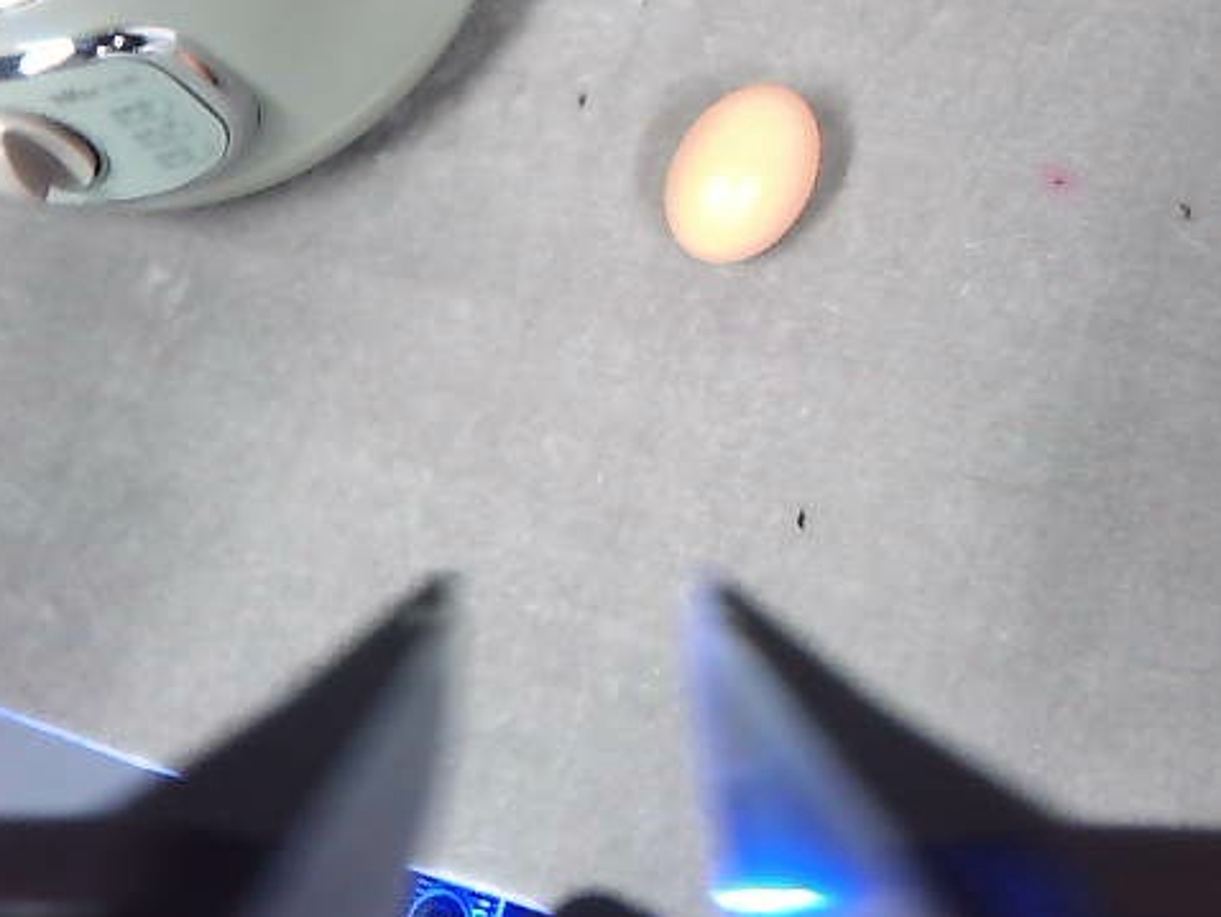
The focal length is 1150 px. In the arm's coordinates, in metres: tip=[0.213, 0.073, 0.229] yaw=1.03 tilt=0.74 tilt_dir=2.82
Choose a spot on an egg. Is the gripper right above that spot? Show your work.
Egg: at (742, 177)
Going straight down, the gripper lands at: (715, 716)
Offset right in the picture ~ 0.016 m
Offset up in the picture ~ 0.156 m
Picture right, in the arm's axes = (cos(yaw), sin(yaw)) = (cos(1.03), sin(1.03)) = (0.515, 0.857)
Picture up, in the arm's axes = (-sin(yaw), cos(yaw)) = (-0.857, 0.515)
Move = offset right * picture right + offset up * picture up = 0.016 * (0.515, 0.857) + 0.156 * (-0.857, 0.515) = (-0.125, 0.094) m
New position = tip + move = (0.213, 0.073) + (-0.125, 0.094) = (0.088, 0.167) m
Length of the move = sqrt((-0.125)**2 + 0.094**2) = 0.156 m
Lined up (within 0.02 m)? 0.156 >= 0.02, so no
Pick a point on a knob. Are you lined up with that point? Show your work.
Knob: at (31, 157)
Going straight down, the gripper lands at: (715, 716)
Offset right in the picture ~ -0.187 m
Offset up in the picture ~ 0.152 m
Picture right, in the arm's axes = (cos(yaw), sin(yaw)) = (cos(1.03), sin(1.03)) = (0.515, 0.857)
Picture up, in the arm's axes = (-sin(yaw), cos(yaw)) = (-0.857, 0.515)
Move = offset right * picture right + offset up * picture up = -0.187 * (0.515, 0.857) + 0.152 * (-0.857, 0.515) = (-0.227, -0.082) m
New position = tip + move = (0.213, 0.073) + (-0.227, -0.082) = (-0.014, -0.009) m
Length of the move = sqrt((-0.227)**2 + (-0.082)**2) = 0.241 m
Lined up (within 0.02 m)? 0.241 >= 0.02, so no
